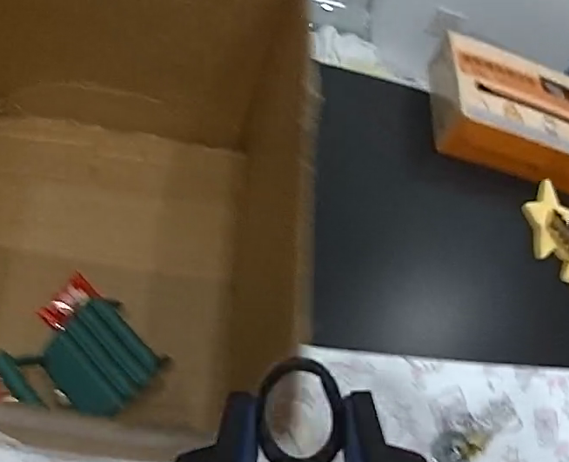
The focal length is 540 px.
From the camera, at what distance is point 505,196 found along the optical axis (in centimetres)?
56.6

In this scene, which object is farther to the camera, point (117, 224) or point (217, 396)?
point (117, 224)

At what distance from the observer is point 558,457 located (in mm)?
427

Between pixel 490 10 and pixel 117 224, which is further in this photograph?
pixel 490 10

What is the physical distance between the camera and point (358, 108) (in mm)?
572

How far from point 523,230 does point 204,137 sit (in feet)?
1.157

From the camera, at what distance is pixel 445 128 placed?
1.810ft

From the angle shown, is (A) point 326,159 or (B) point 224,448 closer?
(B) point 224,448

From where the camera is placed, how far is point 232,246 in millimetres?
436

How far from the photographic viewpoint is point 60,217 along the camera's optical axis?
0.414 metres

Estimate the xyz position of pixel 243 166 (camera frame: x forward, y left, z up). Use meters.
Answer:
(0.476, 0.037, 0.058)

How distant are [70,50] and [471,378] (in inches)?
17.49

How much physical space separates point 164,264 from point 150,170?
92 mm

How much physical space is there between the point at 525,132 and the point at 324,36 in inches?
24.44

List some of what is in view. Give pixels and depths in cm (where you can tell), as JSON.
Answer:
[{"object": "desk", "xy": [419, 190], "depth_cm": 53.6}, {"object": "orange carton", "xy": [545, 138], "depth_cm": 53.4}, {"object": "black hair tie", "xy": [299, 421]}, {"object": "red-and-white wrapper", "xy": [67, 299]}, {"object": "open cardboard box", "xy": [132, 16], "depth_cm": 36.6}, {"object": "patterned mat", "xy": [550, 460], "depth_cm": 42.4}]

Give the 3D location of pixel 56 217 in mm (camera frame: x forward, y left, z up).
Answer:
(413, 187, 14)

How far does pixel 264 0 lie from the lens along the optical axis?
34.7cm

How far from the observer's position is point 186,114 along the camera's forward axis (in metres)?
0.455
